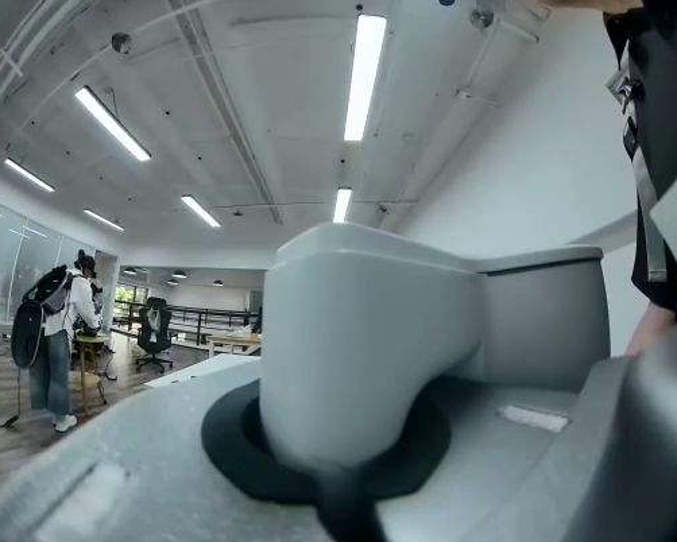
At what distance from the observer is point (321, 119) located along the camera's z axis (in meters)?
2.090

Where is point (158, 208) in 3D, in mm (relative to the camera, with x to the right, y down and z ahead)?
(-4528, -1534, 3862)

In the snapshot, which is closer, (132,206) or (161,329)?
(161,329)

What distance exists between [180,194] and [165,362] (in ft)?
11.410

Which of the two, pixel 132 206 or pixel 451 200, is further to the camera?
pixel 132 206

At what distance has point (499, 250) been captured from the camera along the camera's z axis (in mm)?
1660

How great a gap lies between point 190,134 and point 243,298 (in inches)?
160.07

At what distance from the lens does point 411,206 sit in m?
3.756

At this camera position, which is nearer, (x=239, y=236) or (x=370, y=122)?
(x=370, y=122)

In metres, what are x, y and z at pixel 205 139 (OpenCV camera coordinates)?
(-1.907, -1.917, 2.249)

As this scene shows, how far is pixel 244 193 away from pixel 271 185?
0.862m

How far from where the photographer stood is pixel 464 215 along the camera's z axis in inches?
85.92

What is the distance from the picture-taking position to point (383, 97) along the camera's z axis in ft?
5.706

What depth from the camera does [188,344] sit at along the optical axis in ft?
13.428

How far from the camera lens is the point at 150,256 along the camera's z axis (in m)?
4.194

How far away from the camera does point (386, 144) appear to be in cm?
244.5

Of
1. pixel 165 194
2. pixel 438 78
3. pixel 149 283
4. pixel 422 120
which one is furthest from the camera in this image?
pixel 149 283

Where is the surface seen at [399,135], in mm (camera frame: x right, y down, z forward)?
(822, -1701, 2261)

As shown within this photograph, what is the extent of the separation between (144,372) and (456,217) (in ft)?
15.255

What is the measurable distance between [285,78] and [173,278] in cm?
579.6

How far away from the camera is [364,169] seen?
9.818 ft

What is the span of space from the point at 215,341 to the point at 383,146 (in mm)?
3299

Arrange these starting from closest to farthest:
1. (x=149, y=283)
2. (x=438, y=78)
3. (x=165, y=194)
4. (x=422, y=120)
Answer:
(x=438, y=78), (x=422, y=120), (x=165, y=194), (x=149, y=283)
